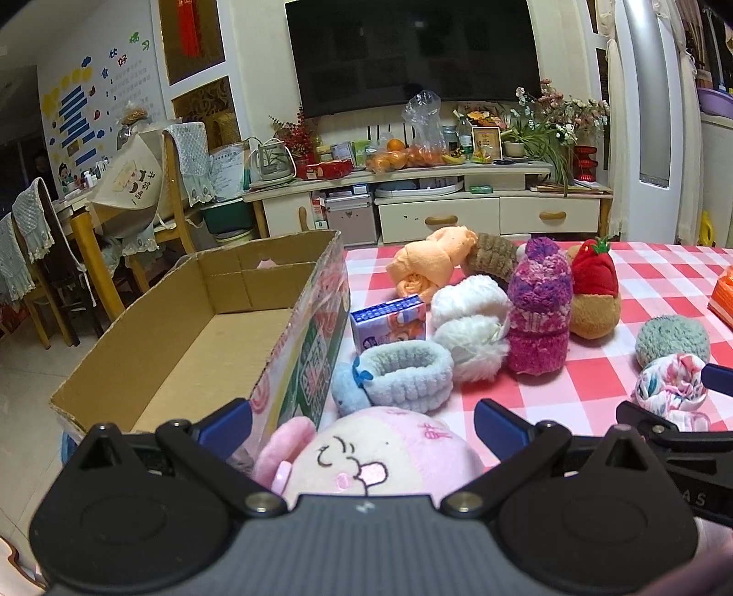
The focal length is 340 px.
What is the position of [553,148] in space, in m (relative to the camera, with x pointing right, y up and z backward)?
(0.822, 0.752, -1.194)

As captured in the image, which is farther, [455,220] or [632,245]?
[455,220]

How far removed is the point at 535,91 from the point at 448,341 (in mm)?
1572

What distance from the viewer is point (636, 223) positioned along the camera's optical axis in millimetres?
1122

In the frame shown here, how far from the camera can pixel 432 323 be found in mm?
327

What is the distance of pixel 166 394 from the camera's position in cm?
31.3

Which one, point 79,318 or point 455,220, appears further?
point 79,318

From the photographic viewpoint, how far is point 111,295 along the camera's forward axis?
1.25 metres

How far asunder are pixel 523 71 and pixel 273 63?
1182mm

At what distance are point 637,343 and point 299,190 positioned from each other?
135.2 centimetres

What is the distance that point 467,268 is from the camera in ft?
1.27

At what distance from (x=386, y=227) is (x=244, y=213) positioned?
677 mm

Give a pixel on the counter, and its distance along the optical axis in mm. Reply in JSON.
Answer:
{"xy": [609, 367], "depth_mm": 258}

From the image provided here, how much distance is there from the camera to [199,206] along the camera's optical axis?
151.1 centimetres

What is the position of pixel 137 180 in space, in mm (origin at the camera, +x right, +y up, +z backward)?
(-970, 588, -1119)

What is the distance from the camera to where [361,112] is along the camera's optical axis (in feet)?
4.57

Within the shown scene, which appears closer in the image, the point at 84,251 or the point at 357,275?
the point at 357,275

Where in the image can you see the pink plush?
[376, 454]

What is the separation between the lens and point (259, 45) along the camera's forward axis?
120.8 centimetres

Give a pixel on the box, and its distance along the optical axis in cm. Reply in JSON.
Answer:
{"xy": [193, 339], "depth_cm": 39.3}
